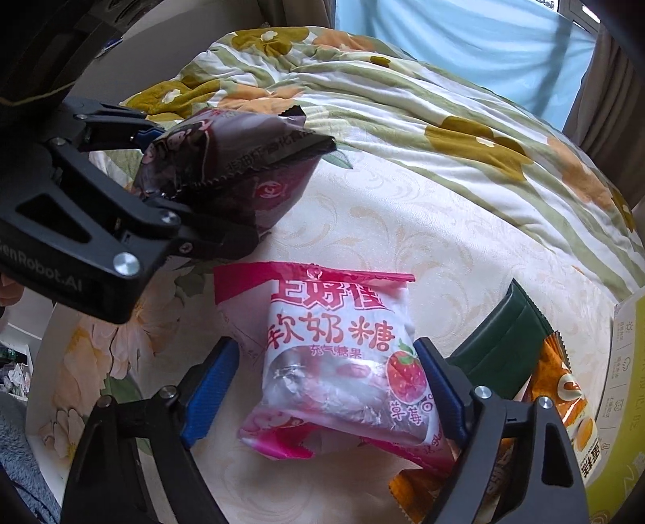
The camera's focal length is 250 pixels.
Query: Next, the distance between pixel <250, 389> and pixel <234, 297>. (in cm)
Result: 4.6
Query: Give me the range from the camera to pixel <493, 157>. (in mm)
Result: 370
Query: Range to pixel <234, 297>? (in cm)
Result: 10.3
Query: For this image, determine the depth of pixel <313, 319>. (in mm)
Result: 82
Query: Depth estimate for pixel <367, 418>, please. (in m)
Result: 0.064
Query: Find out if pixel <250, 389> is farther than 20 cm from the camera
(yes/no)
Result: no
